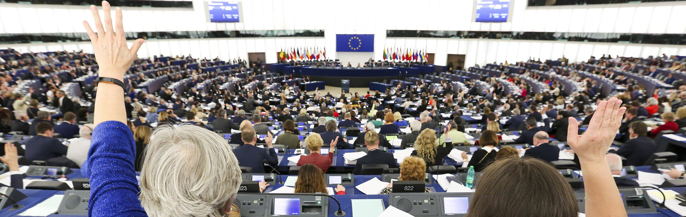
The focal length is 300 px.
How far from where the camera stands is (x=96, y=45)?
1.10 meters

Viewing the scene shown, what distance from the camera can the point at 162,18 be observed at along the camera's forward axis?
2633cm

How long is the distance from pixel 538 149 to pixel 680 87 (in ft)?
30.8

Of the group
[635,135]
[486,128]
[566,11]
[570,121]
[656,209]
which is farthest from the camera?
[566,11]

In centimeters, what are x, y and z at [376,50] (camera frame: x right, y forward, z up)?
(369, 3253, 631)

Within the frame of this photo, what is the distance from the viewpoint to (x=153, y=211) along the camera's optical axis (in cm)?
82

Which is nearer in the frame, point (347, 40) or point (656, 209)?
point (656, 209)

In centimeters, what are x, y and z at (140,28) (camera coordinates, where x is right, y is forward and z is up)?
(-1720, 2527, 676)

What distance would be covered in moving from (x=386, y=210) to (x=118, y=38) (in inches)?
86.7

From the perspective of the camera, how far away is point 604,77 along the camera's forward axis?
15156mm

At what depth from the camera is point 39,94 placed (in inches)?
404

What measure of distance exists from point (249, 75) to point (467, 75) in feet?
56.1

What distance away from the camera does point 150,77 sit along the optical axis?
17594mm

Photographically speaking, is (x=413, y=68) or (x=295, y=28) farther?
(x=295, y=28)

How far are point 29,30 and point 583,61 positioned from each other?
38.6m

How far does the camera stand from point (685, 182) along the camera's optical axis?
3152 millimetres

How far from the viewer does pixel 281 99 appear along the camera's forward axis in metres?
16.4

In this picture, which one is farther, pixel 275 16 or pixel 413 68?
pixel 275 16

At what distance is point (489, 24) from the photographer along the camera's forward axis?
91.4 ft

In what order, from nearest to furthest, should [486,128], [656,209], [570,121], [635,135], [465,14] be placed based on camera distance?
[570,121] → [656,209] → [635,135] → [486,128] → [465,14]

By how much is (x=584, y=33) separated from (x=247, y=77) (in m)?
24.7

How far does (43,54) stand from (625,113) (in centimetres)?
2823

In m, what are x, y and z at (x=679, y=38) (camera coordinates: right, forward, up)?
(19.07, 16.88, 3.94)
